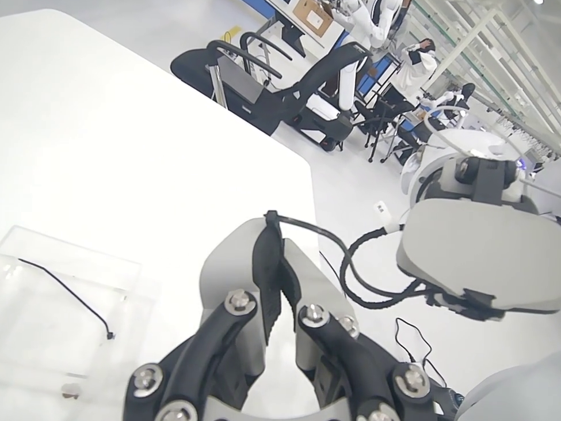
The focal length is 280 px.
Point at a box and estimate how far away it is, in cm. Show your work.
Pixel: (308, 10)
Edge pixels: (298, 1), (327, 29)
Apparent size = √((327 − 298)² + (29 − 1)²) = 40 px
Actual size ≈ 31.1 cm
Depth = focal length × actual size ÷ apparent size = 280 × 31.1 ÷ 40 = 217.7 cm
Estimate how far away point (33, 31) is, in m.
0.41
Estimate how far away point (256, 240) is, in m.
0.11
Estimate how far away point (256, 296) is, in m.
0.09
